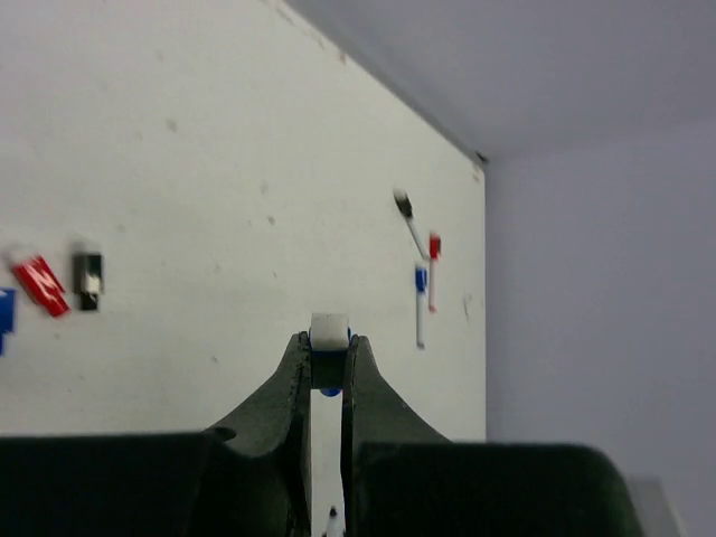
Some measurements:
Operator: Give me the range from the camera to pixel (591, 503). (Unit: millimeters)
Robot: 31 mm
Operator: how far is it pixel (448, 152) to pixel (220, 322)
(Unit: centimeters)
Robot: 49.1 cm
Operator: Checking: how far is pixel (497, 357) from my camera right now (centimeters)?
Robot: 82.2 cm
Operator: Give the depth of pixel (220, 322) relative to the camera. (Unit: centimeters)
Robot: 32.6 cm
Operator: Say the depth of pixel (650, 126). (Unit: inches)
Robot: 26.5 in
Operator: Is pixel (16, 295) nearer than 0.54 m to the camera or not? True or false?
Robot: true
